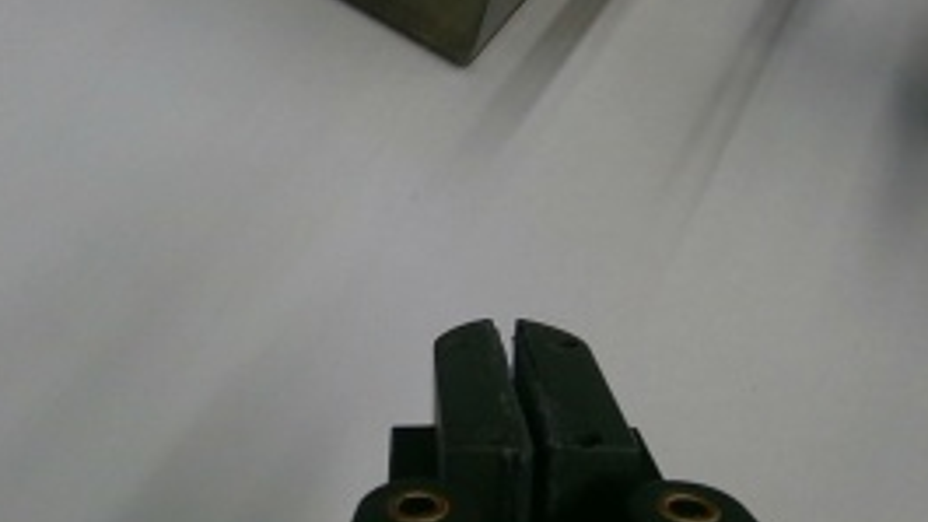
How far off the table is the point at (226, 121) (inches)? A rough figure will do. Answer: about 0 inches
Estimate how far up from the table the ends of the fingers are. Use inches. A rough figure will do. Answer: about 4 inches
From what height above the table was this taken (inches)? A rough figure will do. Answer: about 8 inches
